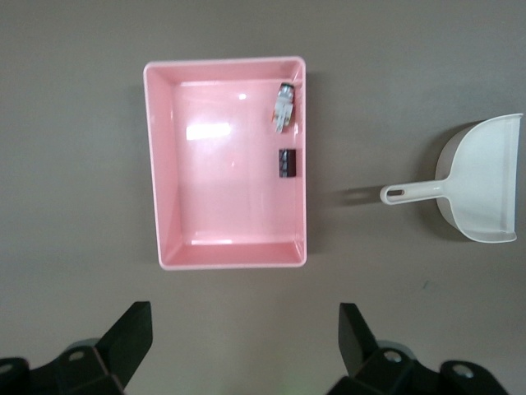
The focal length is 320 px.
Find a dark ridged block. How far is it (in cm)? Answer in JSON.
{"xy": [287, 162], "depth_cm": 56.5}
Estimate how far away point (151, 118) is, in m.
0.491
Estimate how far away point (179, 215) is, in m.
0.603
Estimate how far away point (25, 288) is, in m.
0.624
